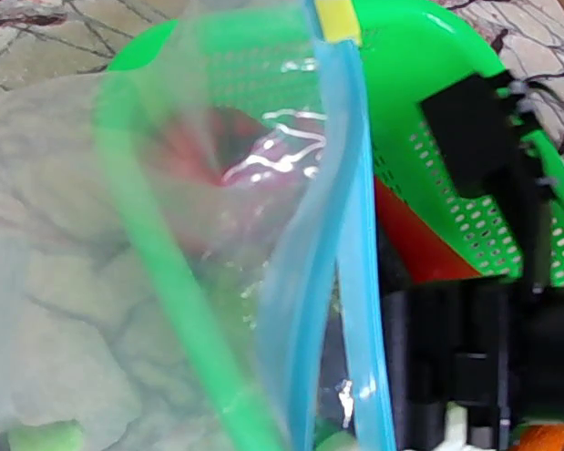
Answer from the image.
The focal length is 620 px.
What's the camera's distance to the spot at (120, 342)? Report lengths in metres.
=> Maybe 0.304 m.
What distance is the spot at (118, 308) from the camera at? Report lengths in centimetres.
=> The camera is 31.0 cm from the spot at (118, 308).
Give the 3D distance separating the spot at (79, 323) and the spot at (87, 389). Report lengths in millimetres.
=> 34 mm
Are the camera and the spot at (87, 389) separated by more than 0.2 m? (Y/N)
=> Y.
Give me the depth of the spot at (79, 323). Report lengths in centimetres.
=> That's 29.8 cm.
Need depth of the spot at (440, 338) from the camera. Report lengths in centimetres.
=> Roughly 21.3 cm.
